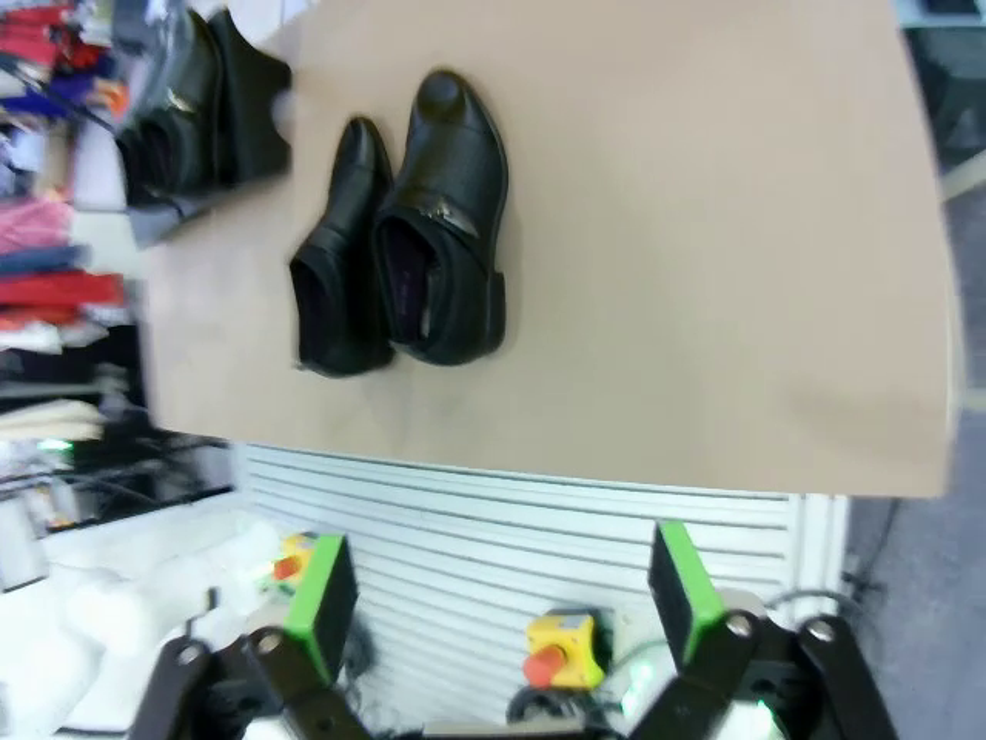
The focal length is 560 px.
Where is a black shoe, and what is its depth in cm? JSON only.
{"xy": [436, 224], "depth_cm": 41.1}
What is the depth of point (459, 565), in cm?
72.9
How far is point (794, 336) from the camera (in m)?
0.348
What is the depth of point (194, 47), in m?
0.520
